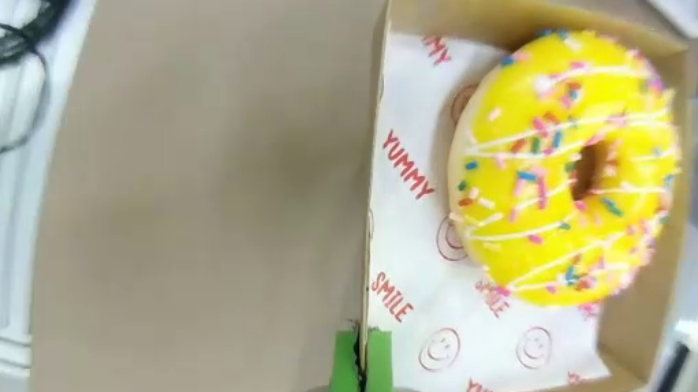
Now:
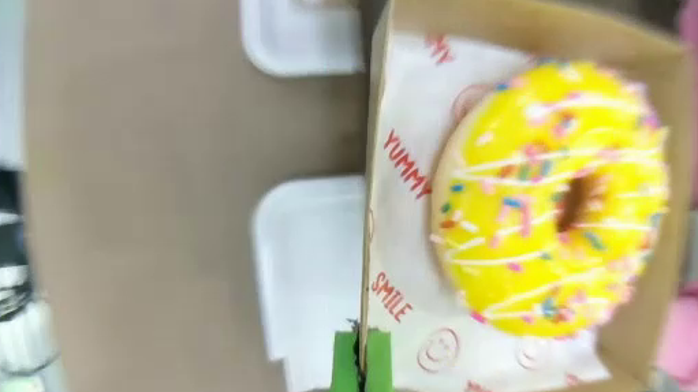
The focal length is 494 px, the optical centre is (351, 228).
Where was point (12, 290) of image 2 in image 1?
[12, 31]
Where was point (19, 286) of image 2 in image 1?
[23, 27]
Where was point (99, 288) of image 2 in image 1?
[194, 30]
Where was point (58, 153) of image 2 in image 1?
out of view
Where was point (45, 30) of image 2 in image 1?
out of view
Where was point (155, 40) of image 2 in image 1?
out of view
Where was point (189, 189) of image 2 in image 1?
out of view
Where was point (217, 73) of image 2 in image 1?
out of view
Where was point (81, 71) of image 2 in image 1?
out of view
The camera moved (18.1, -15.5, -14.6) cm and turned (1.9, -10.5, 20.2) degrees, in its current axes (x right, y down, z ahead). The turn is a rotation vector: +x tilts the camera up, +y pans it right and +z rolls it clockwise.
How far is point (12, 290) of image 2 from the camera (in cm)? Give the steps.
In image 1: (12, 31)
Lens distortion: too large to triangulate
Depth by eye ~ 58.6 cm
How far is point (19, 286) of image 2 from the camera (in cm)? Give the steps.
In image 1: (23, 27)
Lens distortion: too large to triangulate
Depth by eye ~ 58.7 cm
